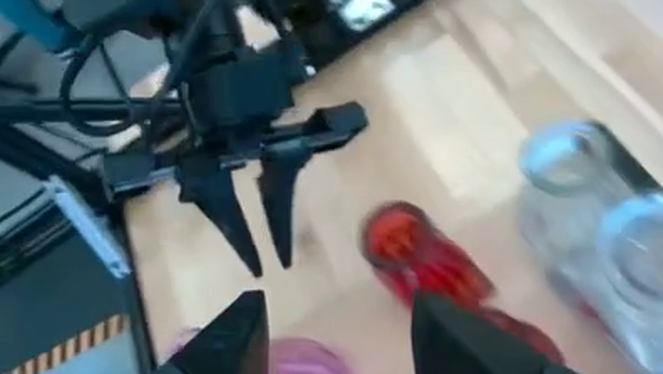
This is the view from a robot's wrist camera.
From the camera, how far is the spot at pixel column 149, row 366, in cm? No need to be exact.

approximately 60 cm

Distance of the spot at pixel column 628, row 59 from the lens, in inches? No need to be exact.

approximately 22 in

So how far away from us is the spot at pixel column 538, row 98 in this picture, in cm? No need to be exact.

approximately 57 cm

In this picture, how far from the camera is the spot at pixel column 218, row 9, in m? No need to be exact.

approximately 0.36 m

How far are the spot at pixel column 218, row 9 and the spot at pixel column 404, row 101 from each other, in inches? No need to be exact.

approximately 12 in

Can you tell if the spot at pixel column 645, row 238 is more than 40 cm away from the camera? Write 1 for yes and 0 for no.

0

